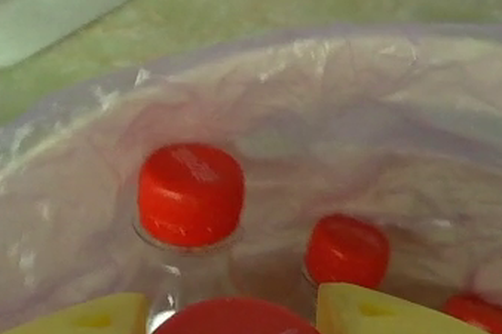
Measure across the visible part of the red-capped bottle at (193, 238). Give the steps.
Real span ~ 2.7 cm
Opposite edges: (141, 236), (233, 240)
Span in pixels = sqrt((233 - 141)**2 + (240 - 236)**2) = 92 px
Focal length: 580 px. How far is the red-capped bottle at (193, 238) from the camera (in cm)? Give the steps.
Depth = focal length * real span / span in pixels = 580 * 2.7 / 92 = 17.0 cm
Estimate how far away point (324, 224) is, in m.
0.224
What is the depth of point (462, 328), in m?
0.076
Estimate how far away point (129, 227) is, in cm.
17.7
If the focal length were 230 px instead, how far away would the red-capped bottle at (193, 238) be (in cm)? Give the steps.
Depth = focal length * real span / span in pixels = 230 * 2.7 / 92 = 6.8 cm
